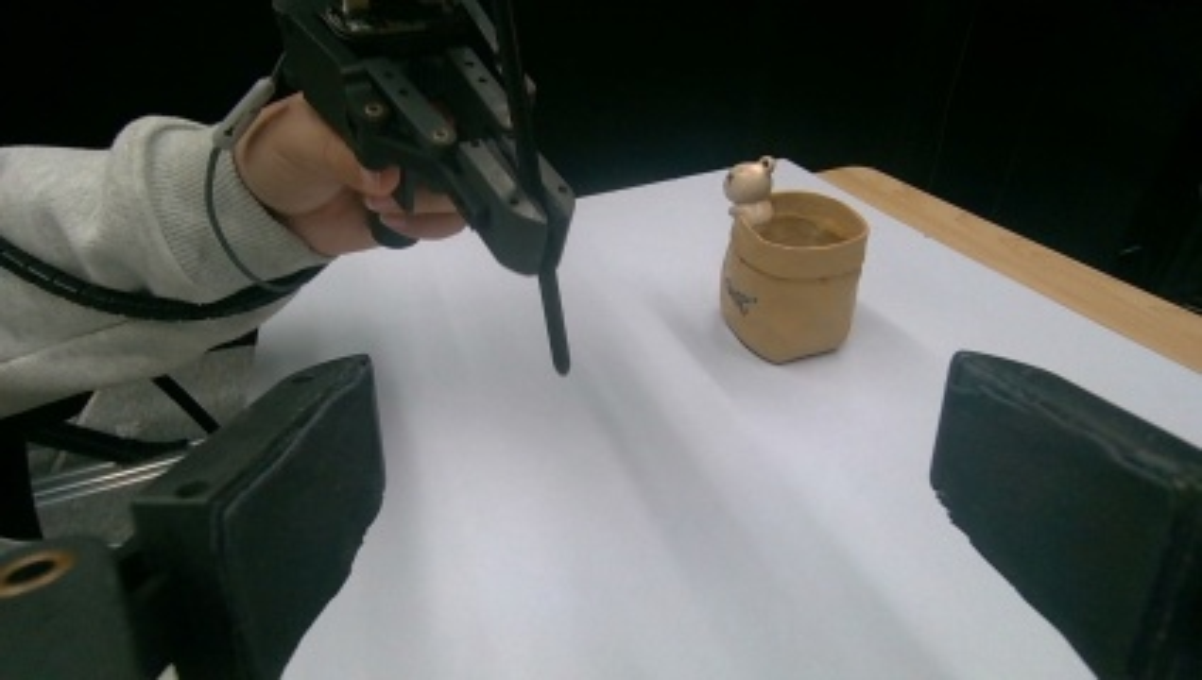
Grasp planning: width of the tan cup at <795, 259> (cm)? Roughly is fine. Just about 7 cm.
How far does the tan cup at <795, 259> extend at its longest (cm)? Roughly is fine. I'd guess 10 cm.
